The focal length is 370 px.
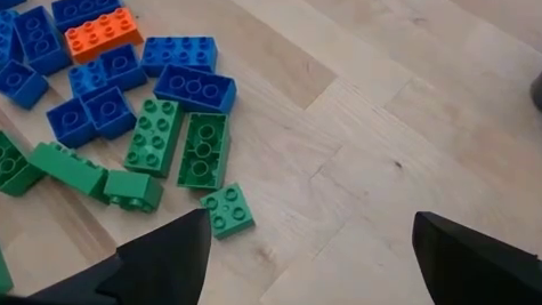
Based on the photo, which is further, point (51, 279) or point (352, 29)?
point (352, 29)

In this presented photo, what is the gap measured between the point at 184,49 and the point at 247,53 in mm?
59

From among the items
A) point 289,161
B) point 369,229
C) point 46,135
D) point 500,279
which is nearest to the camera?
point 500,279

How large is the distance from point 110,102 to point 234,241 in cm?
16.3

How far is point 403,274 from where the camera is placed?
266mm

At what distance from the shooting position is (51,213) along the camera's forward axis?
30.7cm

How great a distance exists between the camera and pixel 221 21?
0.375 metres

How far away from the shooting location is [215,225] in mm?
271

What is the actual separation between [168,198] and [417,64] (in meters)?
0.251

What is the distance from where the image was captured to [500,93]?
31.8 cm

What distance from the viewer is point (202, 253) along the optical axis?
9.7 centimetres

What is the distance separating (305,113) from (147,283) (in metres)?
0.271

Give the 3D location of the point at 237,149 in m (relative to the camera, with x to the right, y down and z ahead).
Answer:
(-0.028, -0.003, 0.317)

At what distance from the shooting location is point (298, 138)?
0.316m

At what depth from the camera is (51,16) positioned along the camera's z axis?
387 millimetres

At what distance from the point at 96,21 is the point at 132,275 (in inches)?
14.46

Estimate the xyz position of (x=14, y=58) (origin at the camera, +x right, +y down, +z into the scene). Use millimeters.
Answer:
(-244, -89, 357)

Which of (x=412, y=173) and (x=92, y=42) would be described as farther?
(x=92, y=42)

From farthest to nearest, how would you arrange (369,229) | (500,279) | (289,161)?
(289,161)
(369,229)
(500,279)

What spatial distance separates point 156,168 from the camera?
0.296 meters

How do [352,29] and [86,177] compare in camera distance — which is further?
[352,29]

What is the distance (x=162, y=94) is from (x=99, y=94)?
61 mm

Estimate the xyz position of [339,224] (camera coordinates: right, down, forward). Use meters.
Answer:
(0.054, 0.056, 0.285)
